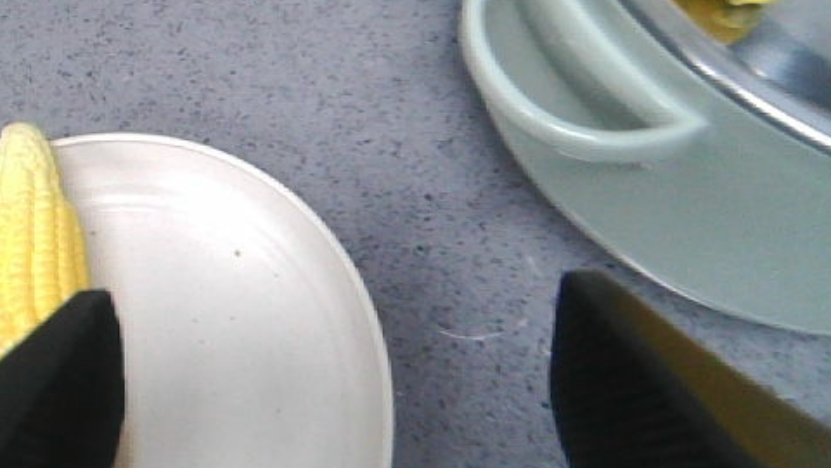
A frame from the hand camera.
TCP to the pot along tool axis: 3.9 inches
end-effector offset to the white plate: Left 1.0 inches / down 5.4 inches / forward 5.1 inches
the pot lateral side: Right
